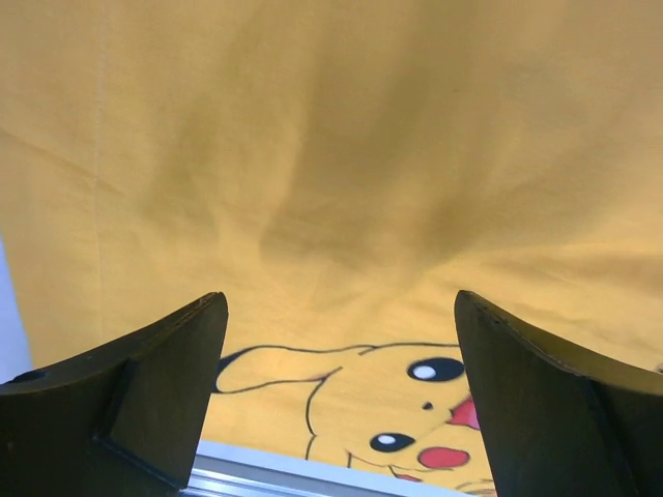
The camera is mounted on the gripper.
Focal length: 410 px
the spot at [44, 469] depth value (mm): 62
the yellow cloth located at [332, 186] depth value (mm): 144
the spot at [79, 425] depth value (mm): 67
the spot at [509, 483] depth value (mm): 101
